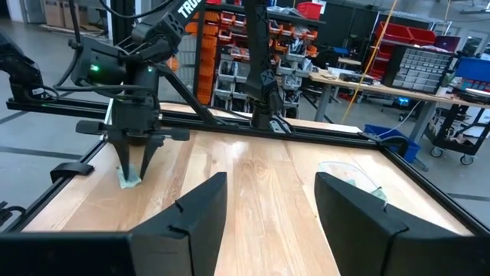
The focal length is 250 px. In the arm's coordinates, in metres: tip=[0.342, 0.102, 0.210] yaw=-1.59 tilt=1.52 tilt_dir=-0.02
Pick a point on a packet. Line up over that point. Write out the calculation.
Packet: at (130, 180)
Spot straight below the gripper: below the image
Error right in the image: about -0.191 m
Error up in the image: about 0.275 m
Image right, in the arm's axes = (cos(yaw), sin(yaw)) = (cos(-1.59), sin(-1.59)) = (-0.019, -1.000)
Image up, in the arm's axes = (-sin(yaw), cos(yaw)) = (1.000, -0.019)
Move = error right * image right + error up * image up = -0.191 * (-0.019, -1.000) + 0.275 * (1.000, -0.019) = (0.279, 0.186) m
Goal = tip + move = (0.342, 0.102) + (0.279, 0.186) = (0.621, 0.288) m
Distance to move = sqrt(0.279^2 + 0.186^2) = 0.335 m
Lined up before the move (within 0.02 m)? 0.335 >= 0.02, so no
